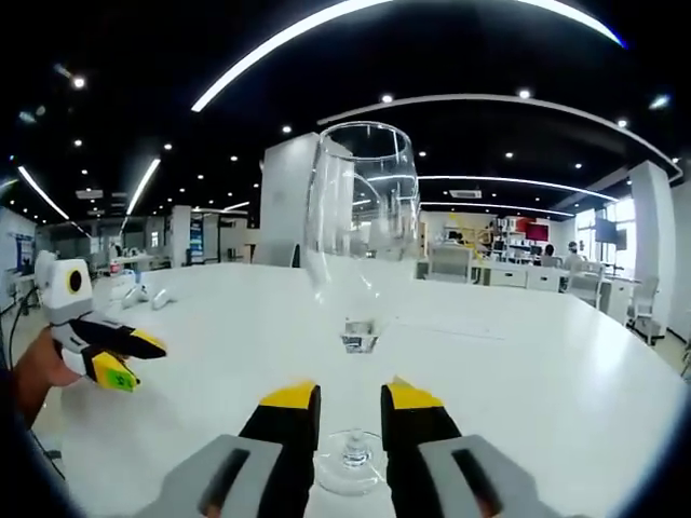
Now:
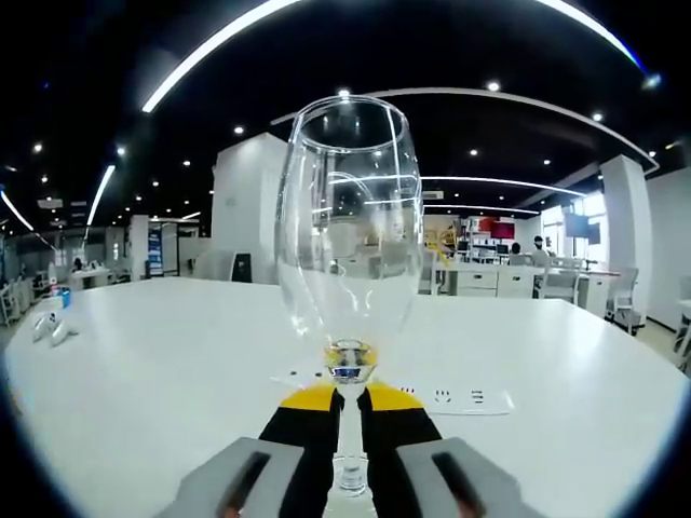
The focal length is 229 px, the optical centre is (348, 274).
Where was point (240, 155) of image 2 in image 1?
[287, 152]
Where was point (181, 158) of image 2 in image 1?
[228, 153]
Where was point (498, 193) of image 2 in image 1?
[534, 194]
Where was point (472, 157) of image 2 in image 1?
[507, 159]
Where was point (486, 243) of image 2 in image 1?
[522, 244]
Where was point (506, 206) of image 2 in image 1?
[542, 207]
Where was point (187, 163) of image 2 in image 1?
[234, 158]
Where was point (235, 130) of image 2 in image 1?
[283, 129]
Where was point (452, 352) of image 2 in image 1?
[476, 315]
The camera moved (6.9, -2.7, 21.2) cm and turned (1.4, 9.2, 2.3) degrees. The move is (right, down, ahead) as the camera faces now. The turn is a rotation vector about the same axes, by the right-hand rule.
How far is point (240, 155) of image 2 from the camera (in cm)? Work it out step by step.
In image 1: (287, 152)
Lens distortion: too large to triangulate
Depth by eye ~ 244.1 cm
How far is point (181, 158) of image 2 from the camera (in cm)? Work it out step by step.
In image 1: (228, 153)
Lens distortion: too large to triangulate
Depth by eye ~ 285.8 cm
